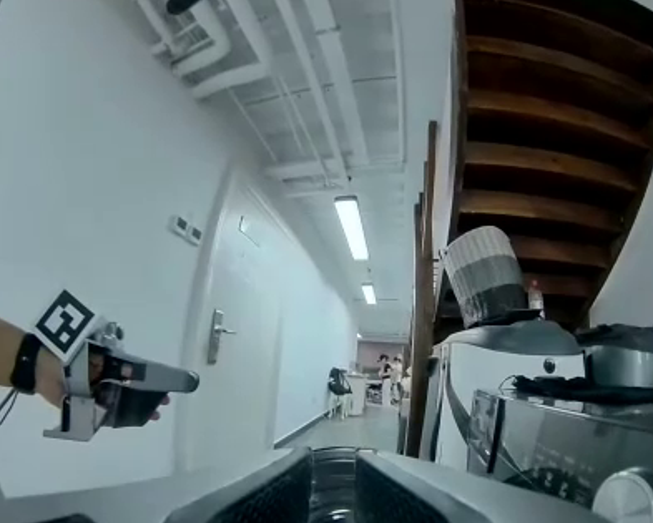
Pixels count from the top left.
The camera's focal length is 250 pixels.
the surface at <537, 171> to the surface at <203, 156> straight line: 1.839 m
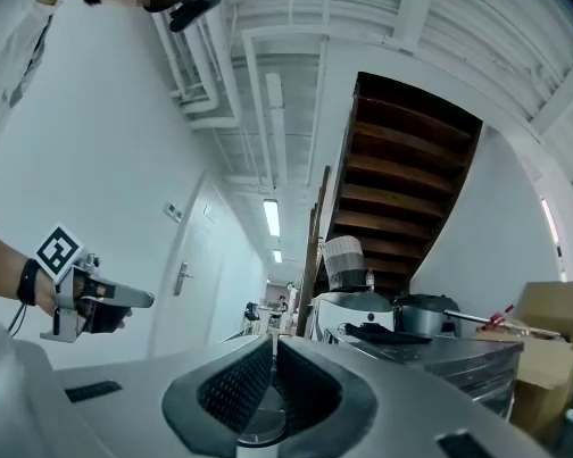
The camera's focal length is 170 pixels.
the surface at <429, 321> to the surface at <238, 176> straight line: 2.423 m
